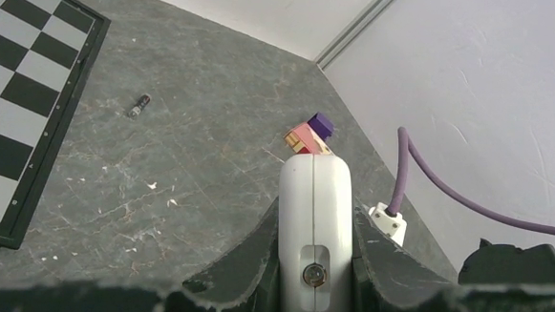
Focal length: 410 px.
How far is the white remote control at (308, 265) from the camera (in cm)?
8.7
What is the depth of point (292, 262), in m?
0.09
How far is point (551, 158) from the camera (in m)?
0.78
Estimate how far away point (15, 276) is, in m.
0.27
